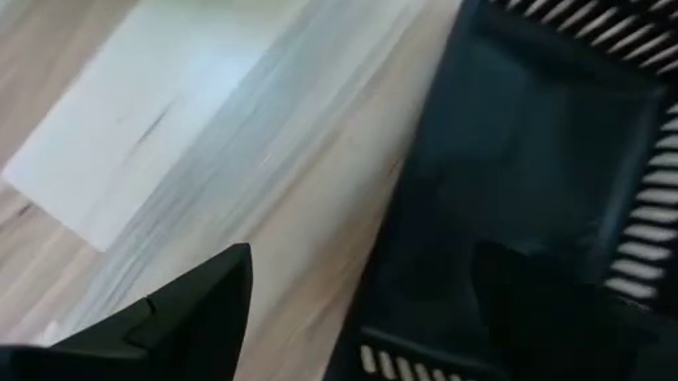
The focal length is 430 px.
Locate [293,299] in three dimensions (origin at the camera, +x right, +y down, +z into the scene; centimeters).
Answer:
(-1.7, 4.0, 15.8)

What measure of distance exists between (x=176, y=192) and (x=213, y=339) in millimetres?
83

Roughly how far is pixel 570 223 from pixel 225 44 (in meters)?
0.14

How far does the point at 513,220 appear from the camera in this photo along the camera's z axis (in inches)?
6.49

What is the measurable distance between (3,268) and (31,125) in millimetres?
50

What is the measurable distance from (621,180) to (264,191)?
0.446ft

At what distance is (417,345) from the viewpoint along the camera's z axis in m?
0.16

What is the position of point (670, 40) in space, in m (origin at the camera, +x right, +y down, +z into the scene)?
(0.108, -0.049, 0.143)

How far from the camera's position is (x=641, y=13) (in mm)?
136

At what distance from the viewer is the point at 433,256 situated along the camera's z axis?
0.531 ft

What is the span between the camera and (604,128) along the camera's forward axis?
16.9 centimetres

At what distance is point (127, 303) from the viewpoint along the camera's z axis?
0.15m

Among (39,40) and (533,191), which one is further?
(533,191)

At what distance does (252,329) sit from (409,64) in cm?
11.2

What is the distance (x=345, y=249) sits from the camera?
0.522 ft

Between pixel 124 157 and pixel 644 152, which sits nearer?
pixel 124 157

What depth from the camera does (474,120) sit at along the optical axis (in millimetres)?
162

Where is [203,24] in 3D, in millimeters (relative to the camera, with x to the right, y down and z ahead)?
(-47, -58, 147)

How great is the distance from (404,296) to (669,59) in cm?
12.4

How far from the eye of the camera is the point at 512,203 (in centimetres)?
16.5

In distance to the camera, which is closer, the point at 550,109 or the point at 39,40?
the point at 39,40
